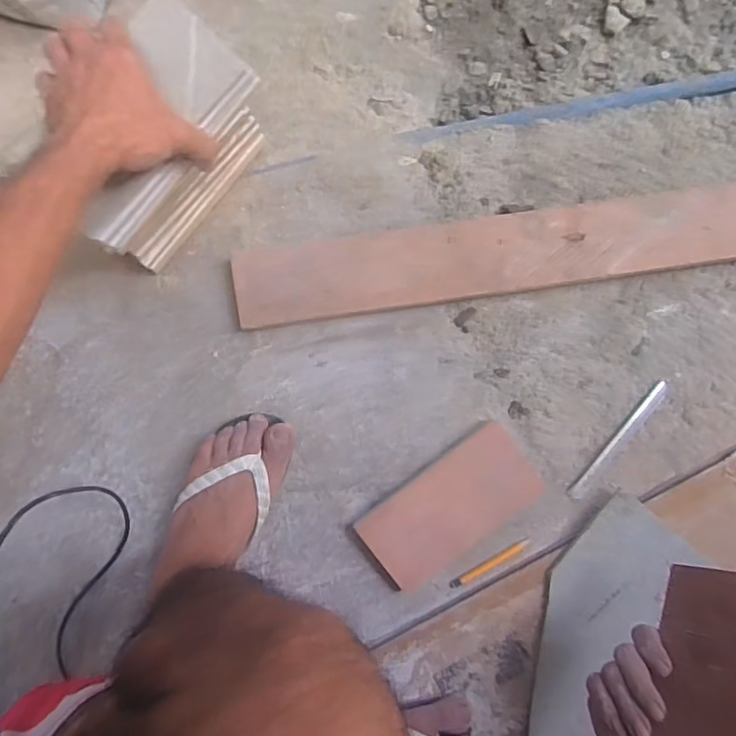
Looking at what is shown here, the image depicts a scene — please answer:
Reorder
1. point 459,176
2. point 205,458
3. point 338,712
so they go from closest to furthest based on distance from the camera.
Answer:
point 338,712
point 205,458
point 459,176

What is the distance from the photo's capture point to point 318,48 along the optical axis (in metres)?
0.696

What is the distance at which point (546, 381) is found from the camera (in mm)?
648

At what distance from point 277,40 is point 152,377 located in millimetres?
432

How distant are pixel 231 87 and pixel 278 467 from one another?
1.197 feet

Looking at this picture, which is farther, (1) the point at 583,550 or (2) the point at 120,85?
(1) the point at 583,550

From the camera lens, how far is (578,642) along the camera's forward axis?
1.922 ft

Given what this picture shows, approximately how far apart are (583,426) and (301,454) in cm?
33.7

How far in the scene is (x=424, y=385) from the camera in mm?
636

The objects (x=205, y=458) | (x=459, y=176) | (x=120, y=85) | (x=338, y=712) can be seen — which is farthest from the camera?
(x=459, y=176)

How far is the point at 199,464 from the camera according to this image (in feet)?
1.944

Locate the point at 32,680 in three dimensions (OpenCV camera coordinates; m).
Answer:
(-0.382, 0.357, 0.598)

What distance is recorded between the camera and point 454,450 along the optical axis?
2.008 ft

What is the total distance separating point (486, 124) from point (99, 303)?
0.508 metres

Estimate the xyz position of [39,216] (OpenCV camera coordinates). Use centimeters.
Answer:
(-20.7, -9.4, 35.5)

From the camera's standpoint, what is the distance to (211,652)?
0.239 m

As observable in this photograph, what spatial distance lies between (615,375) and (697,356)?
0.103 m

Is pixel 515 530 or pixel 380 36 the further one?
pixel 380 36

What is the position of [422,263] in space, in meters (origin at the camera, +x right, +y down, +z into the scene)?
(0.062, -0.115, 0.628)

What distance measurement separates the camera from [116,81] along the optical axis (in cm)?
43.9

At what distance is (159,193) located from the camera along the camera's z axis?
0.515m

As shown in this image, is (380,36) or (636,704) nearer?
(636,704)

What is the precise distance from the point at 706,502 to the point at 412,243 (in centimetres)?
45.7
